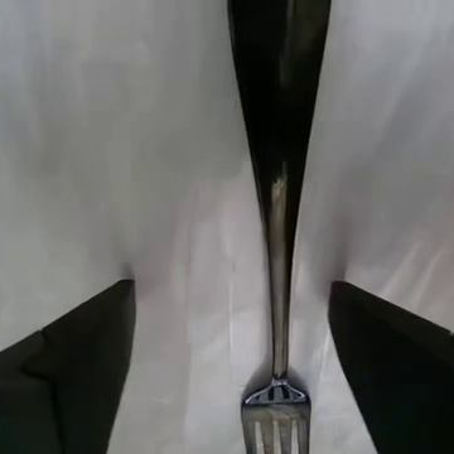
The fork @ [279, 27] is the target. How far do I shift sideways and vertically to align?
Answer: 0.5 centimetres right and 6.4 centimetres up, then it's aligned.
